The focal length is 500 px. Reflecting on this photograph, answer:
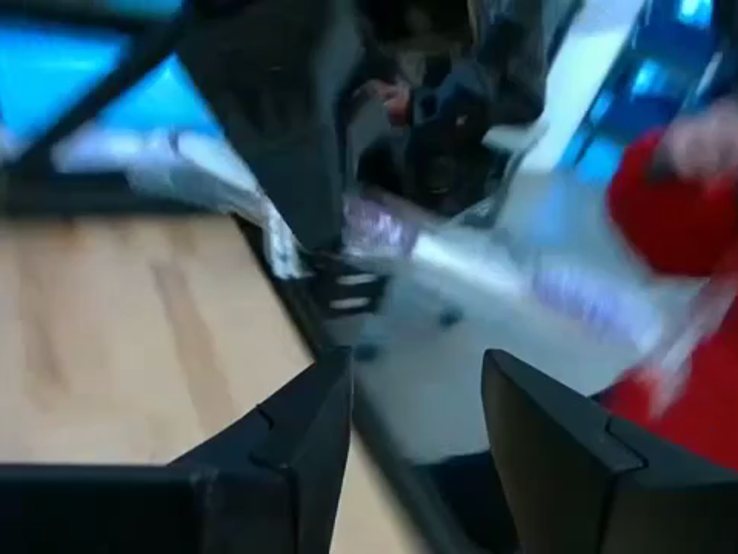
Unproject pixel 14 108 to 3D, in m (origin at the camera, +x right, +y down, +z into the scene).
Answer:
(-0.553, -0.263, 0.773)

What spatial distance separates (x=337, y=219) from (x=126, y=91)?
1.107 ft

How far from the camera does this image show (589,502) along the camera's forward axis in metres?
0.06

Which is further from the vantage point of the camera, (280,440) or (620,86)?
(620,86)

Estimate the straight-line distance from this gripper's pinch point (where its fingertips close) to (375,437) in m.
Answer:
0.27

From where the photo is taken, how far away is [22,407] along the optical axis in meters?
0.31

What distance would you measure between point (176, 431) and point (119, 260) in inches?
7.06

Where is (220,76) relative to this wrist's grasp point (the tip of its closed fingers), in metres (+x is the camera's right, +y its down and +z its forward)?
(-0.058, -0.085, 0.052)

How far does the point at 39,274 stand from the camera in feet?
1.28

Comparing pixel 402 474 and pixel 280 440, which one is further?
pixel 402 474

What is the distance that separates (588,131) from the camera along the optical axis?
10.836 ft

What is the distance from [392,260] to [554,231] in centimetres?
268.1

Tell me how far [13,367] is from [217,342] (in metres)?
0.13

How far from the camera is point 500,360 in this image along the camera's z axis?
0.320 feet

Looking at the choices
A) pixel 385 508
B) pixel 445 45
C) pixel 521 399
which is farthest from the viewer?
pixel 385 508

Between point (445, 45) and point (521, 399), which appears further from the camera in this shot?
point (445, 45)

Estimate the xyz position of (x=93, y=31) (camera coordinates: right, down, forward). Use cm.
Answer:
(-41.4, -36.8, 74.4)

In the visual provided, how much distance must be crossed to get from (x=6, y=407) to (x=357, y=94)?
0.958ft

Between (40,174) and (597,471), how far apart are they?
0.52m

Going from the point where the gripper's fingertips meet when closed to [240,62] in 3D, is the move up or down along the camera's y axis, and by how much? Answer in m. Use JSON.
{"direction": "up", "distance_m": 0.089}

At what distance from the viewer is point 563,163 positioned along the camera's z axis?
3426 millimetres

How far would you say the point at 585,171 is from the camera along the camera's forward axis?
11.215ft

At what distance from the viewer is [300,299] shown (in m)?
0.45

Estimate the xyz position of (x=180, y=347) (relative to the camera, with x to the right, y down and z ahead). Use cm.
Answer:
(-14.3, 5.3, 37.7)

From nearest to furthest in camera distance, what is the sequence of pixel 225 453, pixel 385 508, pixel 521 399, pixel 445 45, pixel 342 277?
pixel 225 453 → pixel 521 399 → pixel 445 45 → pixel 385 508 → pixel 342 277

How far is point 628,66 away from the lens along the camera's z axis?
3.06 m

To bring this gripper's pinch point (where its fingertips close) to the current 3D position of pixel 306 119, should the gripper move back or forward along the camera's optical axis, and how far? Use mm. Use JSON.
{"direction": "forward", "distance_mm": 48}
